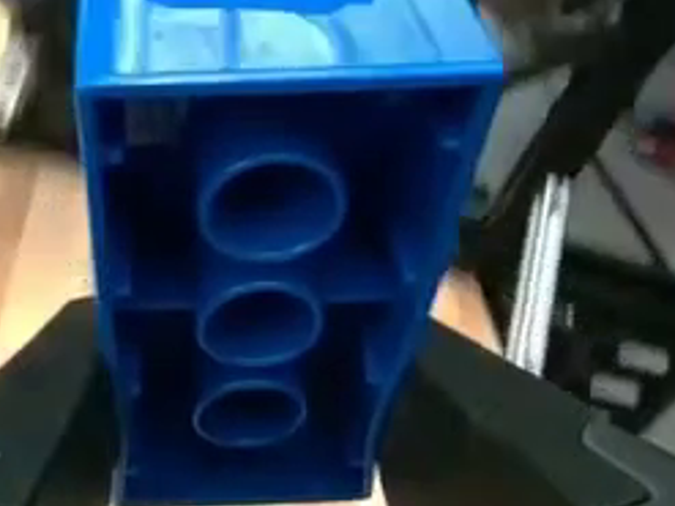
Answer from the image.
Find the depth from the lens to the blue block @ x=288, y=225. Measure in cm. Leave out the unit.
8
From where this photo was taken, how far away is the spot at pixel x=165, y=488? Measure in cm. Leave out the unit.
11
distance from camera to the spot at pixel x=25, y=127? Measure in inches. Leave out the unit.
25
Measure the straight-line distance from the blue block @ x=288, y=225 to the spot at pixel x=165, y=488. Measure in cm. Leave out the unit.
4
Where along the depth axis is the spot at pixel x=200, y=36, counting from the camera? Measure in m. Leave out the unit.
0.07
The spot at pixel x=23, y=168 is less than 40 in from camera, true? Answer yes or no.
Yes.
